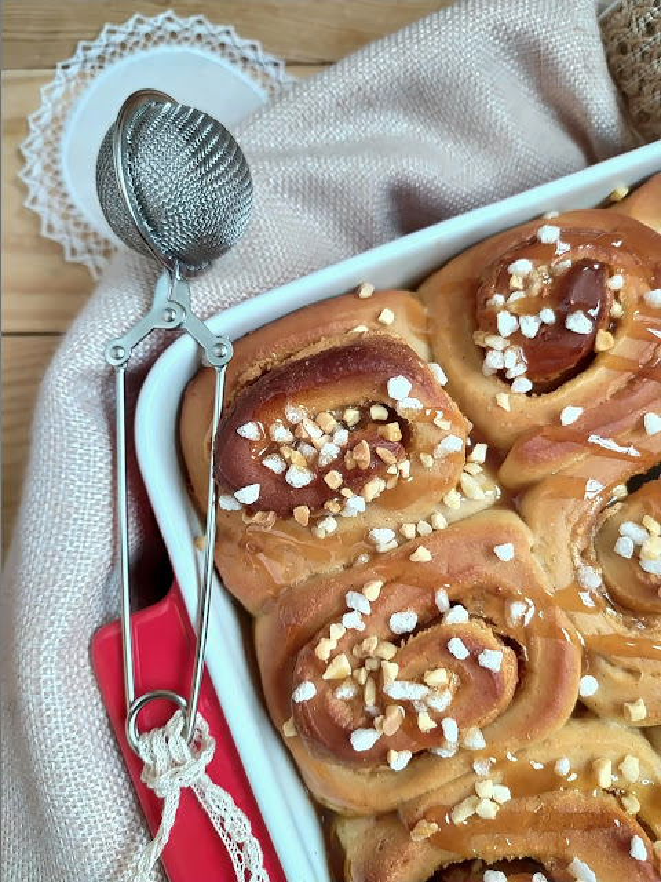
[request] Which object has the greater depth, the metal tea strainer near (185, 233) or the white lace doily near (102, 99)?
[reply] the white lace doily
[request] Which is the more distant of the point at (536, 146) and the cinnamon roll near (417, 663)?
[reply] the point at (536, 146)
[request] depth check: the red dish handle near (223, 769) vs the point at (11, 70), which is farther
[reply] the point at (11, 70)
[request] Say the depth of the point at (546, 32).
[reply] 36.2 centimetres
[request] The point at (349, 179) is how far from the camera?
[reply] 36.2 centimetres
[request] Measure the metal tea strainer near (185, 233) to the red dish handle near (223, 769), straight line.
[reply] 14.0 centimetres
